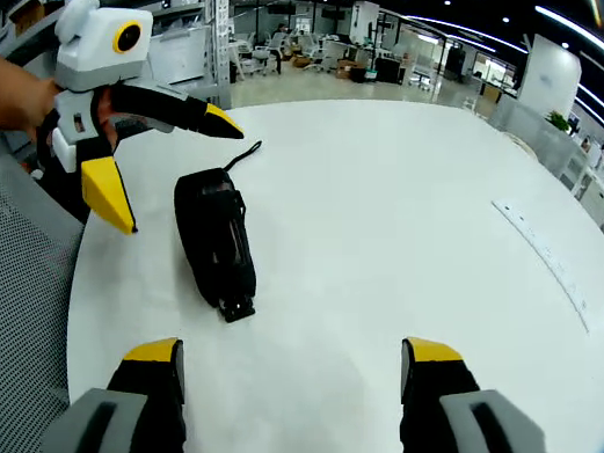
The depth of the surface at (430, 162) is 14.7 in.
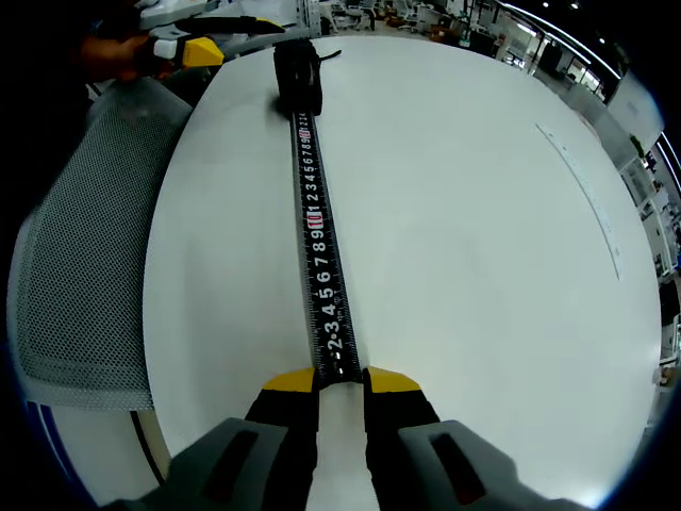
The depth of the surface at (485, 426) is 4.2 in.
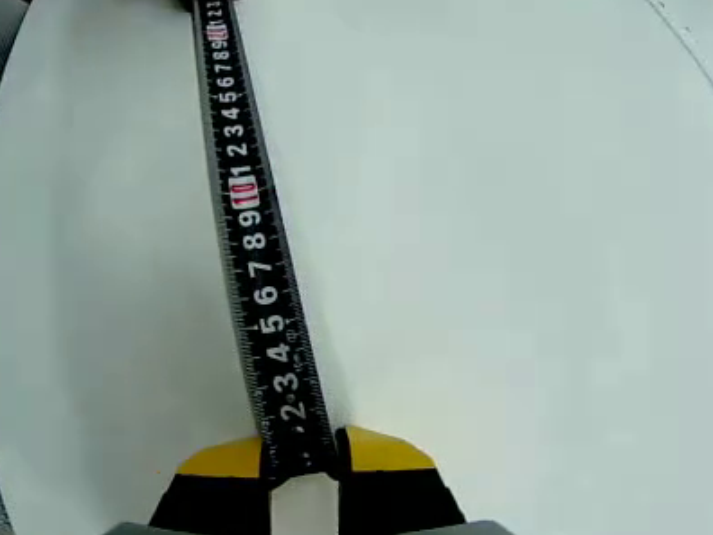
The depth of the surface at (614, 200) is 6.2 in.
